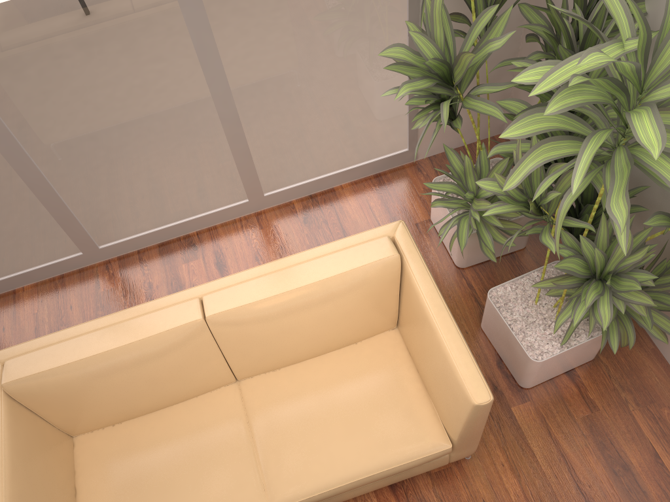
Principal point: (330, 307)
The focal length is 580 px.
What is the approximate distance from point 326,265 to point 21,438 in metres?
1.33

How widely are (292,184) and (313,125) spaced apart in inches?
16.5

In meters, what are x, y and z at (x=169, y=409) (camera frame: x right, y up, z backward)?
(-0.70, -0.45, -2.51)

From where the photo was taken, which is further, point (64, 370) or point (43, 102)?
point (43, 102)

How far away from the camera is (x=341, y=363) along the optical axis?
99.2 inches

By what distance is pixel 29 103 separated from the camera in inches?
101

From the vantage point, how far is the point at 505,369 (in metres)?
2.85

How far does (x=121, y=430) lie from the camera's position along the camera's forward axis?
2.49 m

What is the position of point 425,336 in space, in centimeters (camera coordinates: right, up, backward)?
(37, -12, -225)

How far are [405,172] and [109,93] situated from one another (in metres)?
1.76

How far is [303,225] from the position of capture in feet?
11.4

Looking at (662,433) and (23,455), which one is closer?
(23,455)

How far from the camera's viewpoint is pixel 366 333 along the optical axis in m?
2.53

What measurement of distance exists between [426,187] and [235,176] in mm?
1143

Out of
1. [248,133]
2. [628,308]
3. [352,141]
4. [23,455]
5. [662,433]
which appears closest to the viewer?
[23,455]

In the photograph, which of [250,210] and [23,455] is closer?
[23,455]

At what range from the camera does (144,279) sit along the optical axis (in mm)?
3401

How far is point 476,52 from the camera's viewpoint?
6.58 ft

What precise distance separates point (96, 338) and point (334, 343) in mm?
962

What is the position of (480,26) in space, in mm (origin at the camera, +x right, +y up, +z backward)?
(514, 962, -1979)

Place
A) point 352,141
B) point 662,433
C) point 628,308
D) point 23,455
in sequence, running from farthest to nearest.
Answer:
1. point 352,141
2. point 662,433
3. point 628,308
4. point 23,455

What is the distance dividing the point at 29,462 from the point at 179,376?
2.05ft

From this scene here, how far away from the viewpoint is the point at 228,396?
252cm
